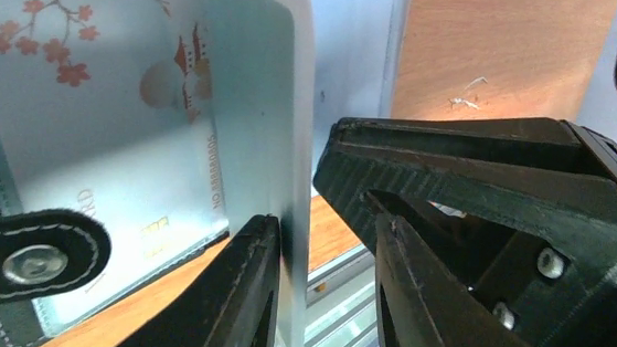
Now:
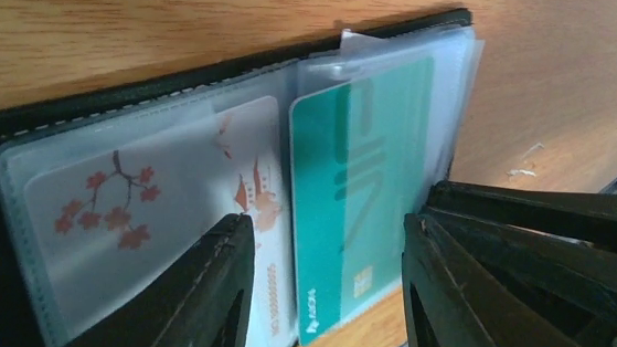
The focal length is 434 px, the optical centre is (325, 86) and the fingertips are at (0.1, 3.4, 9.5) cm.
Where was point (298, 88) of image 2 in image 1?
out of view
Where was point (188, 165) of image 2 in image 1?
[127, 12]
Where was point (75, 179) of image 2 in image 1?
out of view
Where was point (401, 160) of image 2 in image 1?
[343, 56]
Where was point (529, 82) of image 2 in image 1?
[473, 11]
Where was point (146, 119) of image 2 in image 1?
out of view
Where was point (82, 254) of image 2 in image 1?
[20, 79]
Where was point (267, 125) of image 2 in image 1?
out of view
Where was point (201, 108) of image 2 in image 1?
out of view
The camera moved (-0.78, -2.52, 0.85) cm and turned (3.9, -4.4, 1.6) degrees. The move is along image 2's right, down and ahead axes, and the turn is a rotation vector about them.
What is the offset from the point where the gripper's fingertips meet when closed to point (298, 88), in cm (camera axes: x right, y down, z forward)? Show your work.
Match in image 1: out of view, so can't triangulate
Estimated depth ≈ 10.8 cm
Right of the camera = (x − centre x) × depth / focal length = (298 − 325) × 10.8 / 434 = -0.7 cm
Down from the camera = (y − centre y) × depth / focal length = (88 − 86) × 10.8 / 434 = 0.0 cm
From the fingertips = (right, down, depth) − fingertips = (-0.7, 0.0, 10.8) − (0.1, 3.4, 9.5) = (-0.8, -3.4, 1.3) cm
Between the fingers? no
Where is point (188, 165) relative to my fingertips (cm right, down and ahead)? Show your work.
Match in image 1: (127, 12)
Lens distortion: small
With the camera's turn undone = (127, 12) rotated by (-3.9, 4.4, -1.6) degrees = (166, 49)
Disparity in y = 49 − 165 = -116 px
Pixels from centre = 49 − 86 = -37 px
Depth = (focal length × move down − pixels from centre × move ahead) / disparity = (434 × (-2.52) − (-37) × 0.85) / (-116) = (-1093.68 − (-31.45)) / (-116) = -1062.23 / (-116) = 9.2 cm
Right of the camera = (x − centre x) × depth / focal length = (188 − 325) × 9.2 / 434 = -2.9 cm
Down from the camera = (y − centre y) × depth / focal length = (165 − 86) × 9.2 / 434 = 1.7 cm
From the fingertips = (right, down, depth) − fingertips = (-2.9, 1.7, 9.2) − (0.1, 3.4, 9.5) = (-3.0, -1.7, -0.3) cm
Between the fingers? maybe
